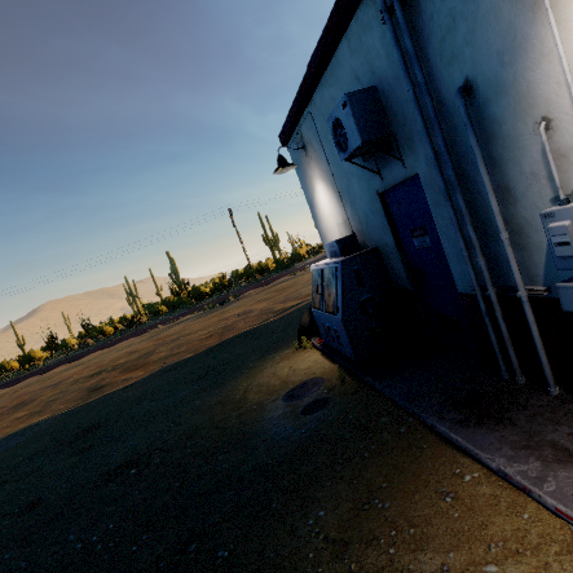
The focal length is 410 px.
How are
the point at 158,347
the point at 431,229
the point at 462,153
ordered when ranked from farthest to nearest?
the point at 158,347
the point at 431,229
the point at 462,153

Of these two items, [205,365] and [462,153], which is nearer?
[462,153]

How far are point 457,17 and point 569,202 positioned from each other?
1.62 m

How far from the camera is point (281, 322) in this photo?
45.4 ft

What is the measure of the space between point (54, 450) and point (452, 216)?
966 cm

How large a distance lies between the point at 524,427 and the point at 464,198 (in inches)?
78.6

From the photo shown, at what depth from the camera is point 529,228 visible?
9.77 ft

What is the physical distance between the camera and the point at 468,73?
3005mm

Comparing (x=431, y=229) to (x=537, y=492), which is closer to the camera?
(x=537, y=492)

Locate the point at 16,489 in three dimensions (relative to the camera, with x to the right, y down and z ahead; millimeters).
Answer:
(-4744, 3606, 8128)

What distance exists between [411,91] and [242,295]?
27769mm

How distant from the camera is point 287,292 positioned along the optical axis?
2227cm

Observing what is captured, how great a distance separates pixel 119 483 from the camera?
6080 mm

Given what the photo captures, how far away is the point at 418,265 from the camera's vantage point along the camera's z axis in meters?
5.14

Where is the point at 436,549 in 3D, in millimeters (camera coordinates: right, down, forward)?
(906, 1564, 2418)

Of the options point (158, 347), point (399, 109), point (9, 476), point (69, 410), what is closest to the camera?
point (399, 109)

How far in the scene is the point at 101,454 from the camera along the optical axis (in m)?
7.92

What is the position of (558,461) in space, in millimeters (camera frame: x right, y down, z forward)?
(1772, 1134, 2525)

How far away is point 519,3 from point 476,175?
1274 millimetres

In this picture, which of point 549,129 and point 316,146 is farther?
point 316,146

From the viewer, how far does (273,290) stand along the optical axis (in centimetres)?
2629

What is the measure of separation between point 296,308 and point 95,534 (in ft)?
37.3

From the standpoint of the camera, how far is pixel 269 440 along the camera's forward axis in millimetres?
5063
